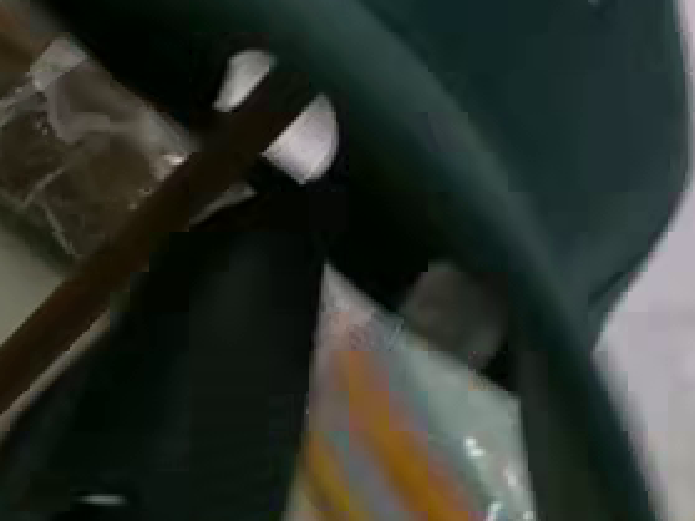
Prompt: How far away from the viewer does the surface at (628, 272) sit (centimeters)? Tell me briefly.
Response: Along the camera's viewing axis, the surface at (628, 272) is 14.3 centimeters out.

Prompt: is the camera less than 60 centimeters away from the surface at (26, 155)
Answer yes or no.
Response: yes

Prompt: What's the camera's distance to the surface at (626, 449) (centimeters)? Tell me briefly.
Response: The distance from the camera to the surface at (626, 449) is 8.0 centimeters.

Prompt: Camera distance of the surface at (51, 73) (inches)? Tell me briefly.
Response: The surface at (51, 73) lies at roughly 14.8 inches from the camera.

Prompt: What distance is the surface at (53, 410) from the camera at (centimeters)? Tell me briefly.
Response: The z-distance from the camera to the surface at (53, 410) is 6.9 centimeters.

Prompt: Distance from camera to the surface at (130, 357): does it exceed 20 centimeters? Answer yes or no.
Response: no

